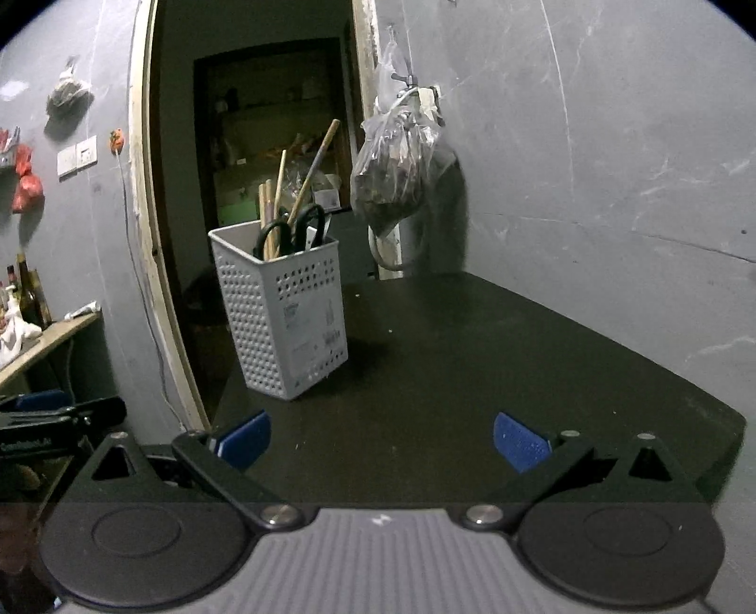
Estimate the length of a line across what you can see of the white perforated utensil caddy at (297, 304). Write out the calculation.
Real span ≈ 12.4 cm
Edge pixels: (228, 319), (341, 295)
Span in the image = sqrt((341 - 228)^2 + (319 - 295)^2) = 116 px
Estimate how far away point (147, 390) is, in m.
0.97
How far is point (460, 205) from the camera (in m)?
0.77
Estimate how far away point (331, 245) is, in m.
0.36
